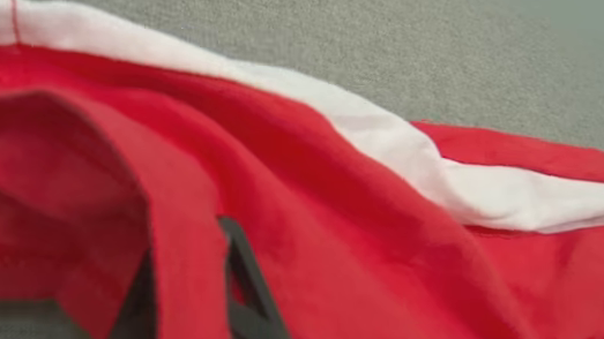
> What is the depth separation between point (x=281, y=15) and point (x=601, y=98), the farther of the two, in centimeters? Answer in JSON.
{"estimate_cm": 15.9}
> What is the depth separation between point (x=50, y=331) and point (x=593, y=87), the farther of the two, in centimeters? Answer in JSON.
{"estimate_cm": 28.2}
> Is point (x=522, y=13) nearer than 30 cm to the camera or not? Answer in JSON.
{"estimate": false}
